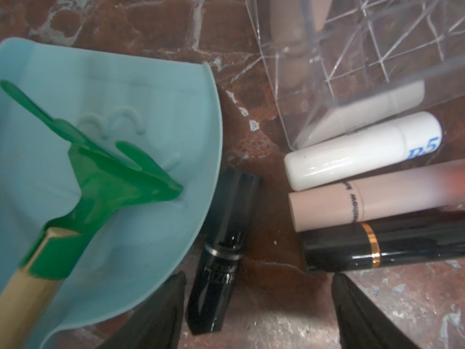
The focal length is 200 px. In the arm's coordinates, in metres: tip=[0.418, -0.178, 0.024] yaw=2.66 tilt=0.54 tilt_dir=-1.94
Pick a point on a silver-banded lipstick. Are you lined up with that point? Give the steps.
Silver-banded lipstick: pixel (221, 248)
Where the gripper would land: (258, 273)
Offset right in the picture ≈ -0.016 m
Offset up in the picture ≈ 0.018 m
Picture right, in the arm's axes = (cos(yaw), sin(yaw)) = (cos(2.66), sin(2.66)) = (-0.886, 0.463)
Picture up, in the arm's axes = (-sin(yaw), cos(yaw)) = (-0.463, -0.886)
Move = offset right × picture right + offset up × picture up = -0.016 × (-0.886, 0.463) + 0.018 × (-0.463, -0.886) = (0.006, -0.023) m
Goal = tip + move = (0.418, -0.178) + (0.006, -0.023) = (0.424, -0.201) m
Distance to move = √(0.006² + (-0.023)²) = 0.024 m
Lined up (within 0.02 m)? 0.024 ≥ 0.02, so no
